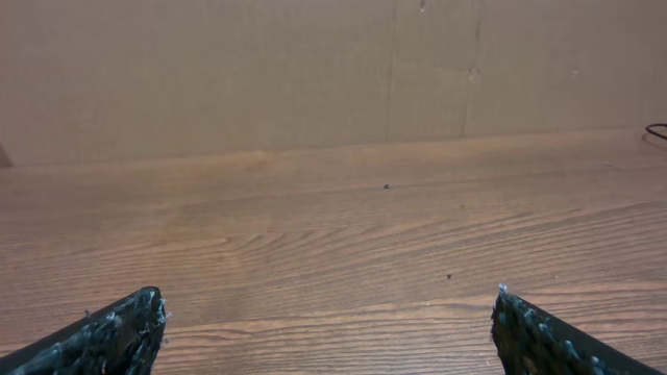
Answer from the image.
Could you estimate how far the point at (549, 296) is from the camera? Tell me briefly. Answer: Relative to the camera, the point at (549, 296) sits at a depth of 31 centimetres.
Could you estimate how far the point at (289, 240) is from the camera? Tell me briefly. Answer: Relative to the camera, the point at (289, 240) sits at a depth of 39 centimetres.
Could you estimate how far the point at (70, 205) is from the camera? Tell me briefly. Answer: Relative to the camera, the point at (70, 205) sits at a depth of 47 centimetres.
